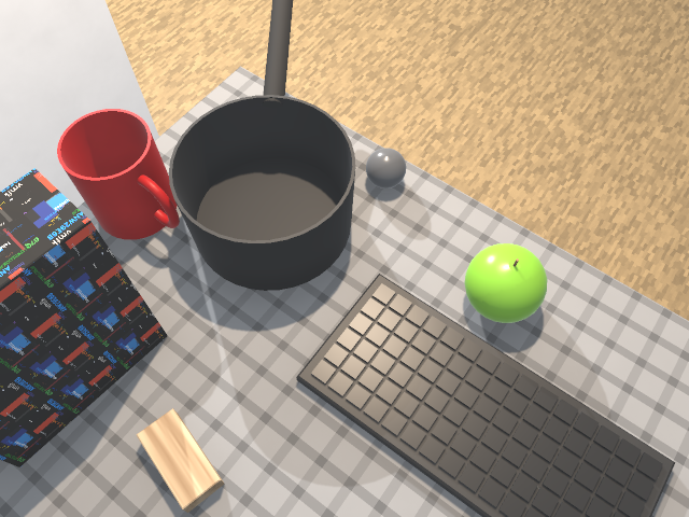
Question: How far is the keyboard at pixel (478, 416) from me, looking through this camera, in centimeters?
Answer: 51.8 cm

Question: What's the z-distance of the block at pixel (180, 460) from the camera, in centimeters?
Answer: 49.2 cm

Question: Estimate the camera's range to the pot at pixel (266, 180). [centimeters]
Answer: 65.2 cm

Question: How far is the spot at (294, 122) from me, looking through this camera, in centimeters?
Answer: 61.3 cm

Question: Say the depth of the ball at pixel (385, 168). [centimeters]
Answer: 61.8 cm

